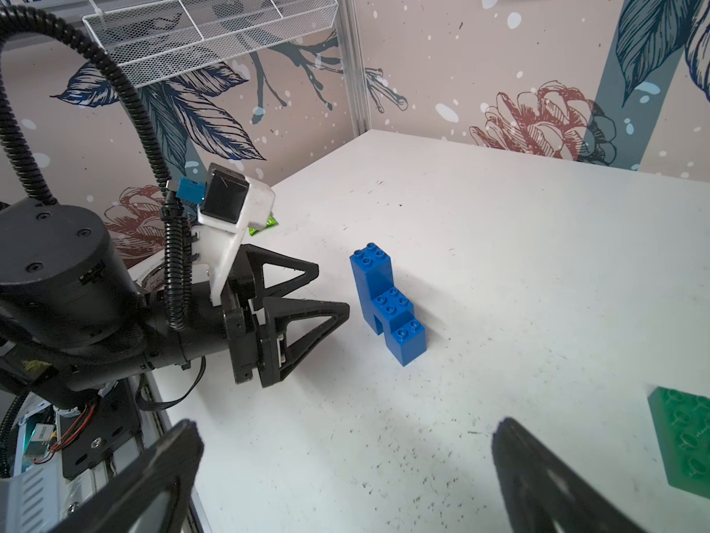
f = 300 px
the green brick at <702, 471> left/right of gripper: right
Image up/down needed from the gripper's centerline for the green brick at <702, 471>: down
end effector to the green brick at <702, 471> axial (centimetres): 6.2
